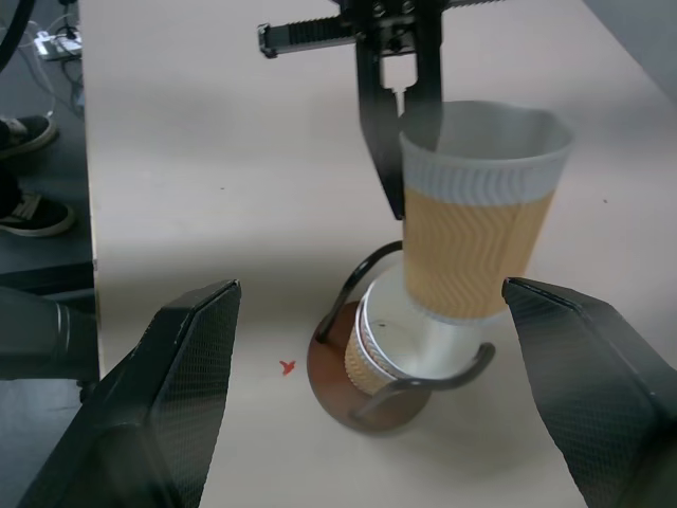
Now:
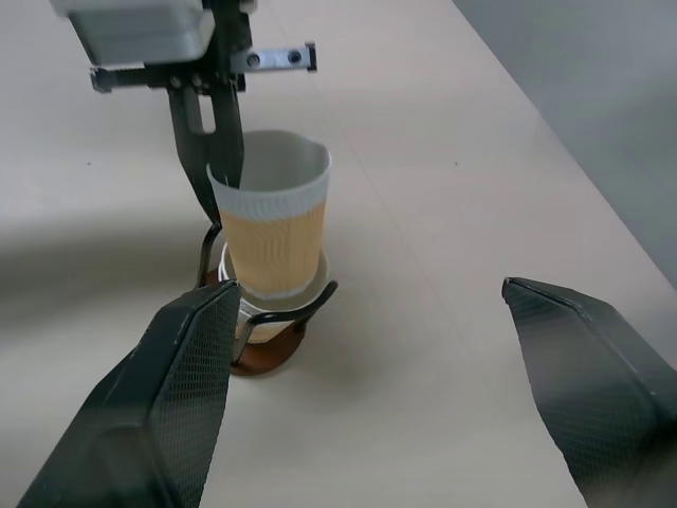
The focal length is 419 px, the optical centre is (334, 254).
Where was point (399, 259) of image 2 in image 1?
hidden
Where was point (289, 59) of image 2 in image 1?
moved
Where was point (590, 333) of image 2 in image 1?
on the gripper
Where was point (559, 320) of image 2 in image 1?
on the gripper
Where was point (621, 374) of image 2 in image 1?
on the gripper
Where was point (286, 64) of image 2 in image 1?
moved
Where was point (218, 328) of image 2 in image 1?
on the gripper
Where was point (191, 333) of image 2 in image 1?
on the gripper
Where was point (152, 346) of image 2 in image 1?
on the gripper
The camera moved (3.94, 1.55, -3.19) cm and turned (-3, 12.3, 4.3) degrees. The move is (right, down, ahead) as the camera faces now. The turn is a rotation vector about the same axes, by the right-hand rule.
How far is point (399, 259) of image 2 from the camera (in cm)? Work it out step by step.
Same point in image 1: hidden, so can't triangulate
Depth by eye ~ 46.0 cm
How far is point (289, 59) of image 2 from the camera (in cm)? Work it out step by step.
Same point in image 1: it moved, so can't triangulate
Depth by eye ~ 20.3 cm
